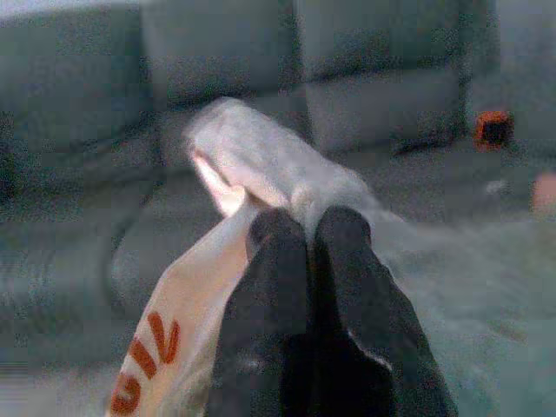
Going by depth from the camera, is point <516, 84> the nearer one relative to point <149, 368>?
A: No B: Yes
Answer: A
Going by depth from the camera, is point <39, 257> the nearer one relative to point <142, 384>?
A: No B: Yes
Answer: A
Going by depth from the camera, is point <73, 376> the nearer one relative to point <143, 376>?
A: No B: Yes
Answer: A
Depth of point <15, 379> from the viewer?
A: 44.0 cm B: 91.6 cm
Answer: B
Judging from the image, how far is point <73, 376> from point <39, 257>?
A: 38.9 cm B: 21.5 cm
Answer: A
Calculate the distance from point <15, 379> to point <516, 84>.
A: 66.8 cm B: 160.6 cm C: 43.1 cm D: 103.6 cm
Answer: B
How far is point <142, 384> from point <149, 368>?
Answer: 0.4 cm
